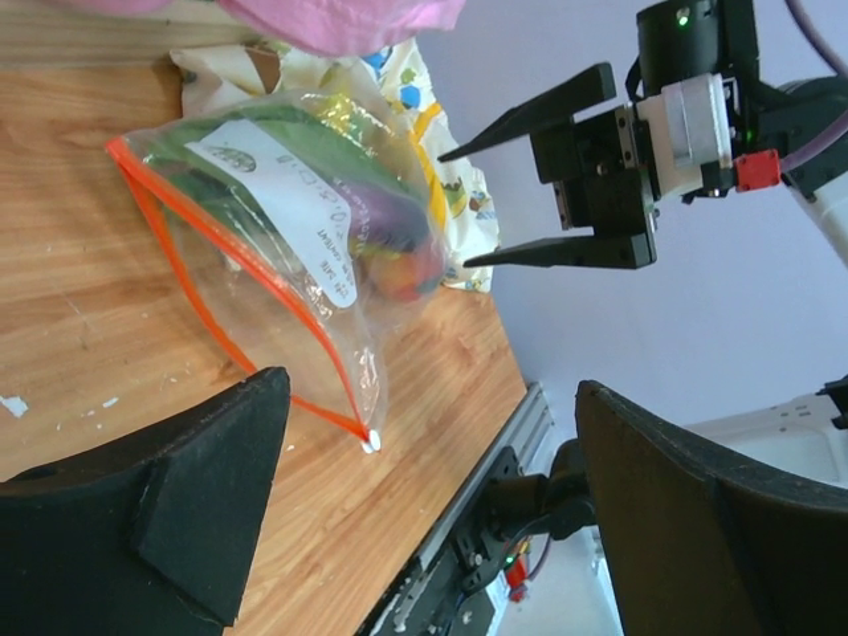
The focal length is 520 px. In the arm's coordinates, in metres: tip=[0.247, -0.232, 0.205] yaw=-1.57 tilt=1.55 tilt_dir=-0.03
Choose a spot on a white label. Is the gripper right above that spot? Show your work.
White label: at (305, 208)
Spot straight below the gripper: (79, 499)
Gap right in the image ≈ 0.014 m
Gap up in the image ≈ 0.157 m
Image right, in the arm's axes = (cos(yaw), sin(yaw)) = (cos(-1.57), sin(-1.57)) = (0.001, -1.000)
Image up, in the arm's axes = (-sin(yaw), cos(yaw)) = (1.000, 0.001)
Move = gap right × image right + gap up × image up = 0.014 × (0.001, -1.000) + 0.157 × (1.000, 0.001) = (0.157, -0.014) m
Goal = tip + move = (0.247, -0.232) + (0.157, -0.014) = (0.404, -0.246) m
Length of the move = √(0.157² + (-0.014)²) = 0.158 m
Lined up (within 0.02 m)? 0.158 ≥ 0.02, so no
